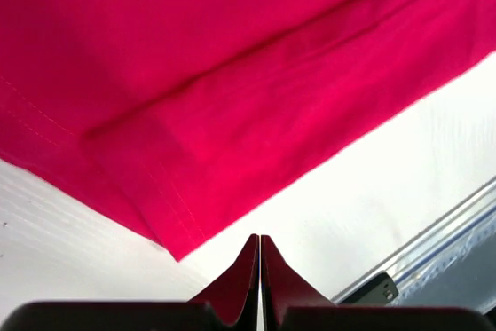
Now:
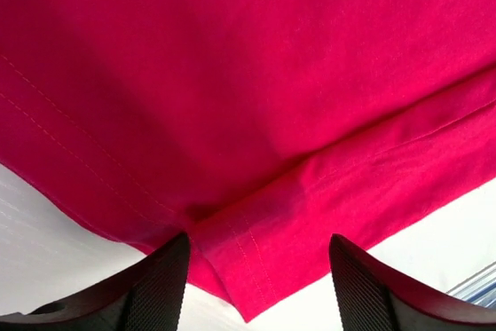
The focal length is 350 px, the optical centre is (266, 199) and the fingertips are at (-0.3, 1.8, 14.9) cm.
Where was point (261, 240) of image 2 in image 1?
[169, 165]
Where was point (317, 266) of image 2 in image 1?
[240, 202]
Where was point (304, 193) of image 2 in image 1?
[201, 114]
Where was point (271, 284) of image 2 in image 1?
[195, 219]
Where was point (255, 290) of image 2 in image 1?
[179, 226]
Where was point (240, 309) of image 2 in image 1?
[168, 246]
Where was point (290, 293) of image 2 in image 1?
[218, 230]
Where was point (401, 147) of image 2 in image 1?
[291, 69]
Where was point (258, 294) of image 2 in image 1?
[183, 230]
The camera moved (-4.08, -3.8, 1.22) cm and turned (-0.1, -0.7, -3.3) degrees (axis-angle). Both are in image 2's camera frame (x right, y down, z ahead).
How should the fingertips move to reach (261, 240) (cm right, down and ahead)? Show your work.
In image 1: (169, 165)
Lens distortion: small
Corrected for the turn = (169, 165) rotated by (0.1, 0.7, 3.3) degrees = (176, 159)
Parallax in x = 176 − 261 = -85 px
Pixels from centre = 176 − 266 = -90 px
Depth = (focal length × move right − pixels from centre × move ahead) ÷ parallax = (350 × (-4.08) − (-90) × 1.22) ÷ (-85) = (-1428 − (-109.8)) ÷ (-85) = -1318.2 ÷ (-85) = 15.5 cm
Right of the camera = (x − centre x) × depth ÷ focal length = (261 − 266) × 15.5 ÷ 350 = -0.2 cm
Down from the camera = (y − centre y) × depth ÷ focal length = (240 − 199) × 15.5 ÷ 350 = 1.8 cm
From the fingertips = (right, down, depth) − fingertips = (-0.2, 1.8, 15.5) − (-0.3, 1.8, 14.9) = (0.1, 0.0, 0.6) cm
Between the fingers? yes
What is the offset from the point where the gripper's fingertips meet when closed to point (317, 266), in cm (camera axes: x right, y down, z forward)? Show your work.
In image 1: (240, 202)
Lens distortion: small
Corrected for the turn = (240, 202) rotated by (0.1, 0.7, 3.3) degrees = (244, 200)
Parallax in x = 244 − 317 = -73 px
Pixels from centre = 244 − 266 = -22 px
Depth = (focal length × move right − pixels from centre × move ahead) ÷ parallax = (350 × (-4.08) − (-22) × 1.22) ÷ (-73) = (-1428 − (-26.84)) ÷ (-73) = -1401.16 ÷ (-73) = 19.2 cm
Right of the camera = (x − centre x) × depth ÷ focal length = (317 − 266) × 19.2 ÷ 350 = 2.8 cm
Down from the camera = (y − centre y) × depth ÷ focal length = (266 − 199) × 19.2 ÷ 350 = 3.7 cm
From the fingertips = (right, down, depth) − fingertips = (2.8, 3.7, 19.2) − (-0.3, 1.8, 14.9) = (3.1, 1.9, 4.3) cm
Between the fingers? no
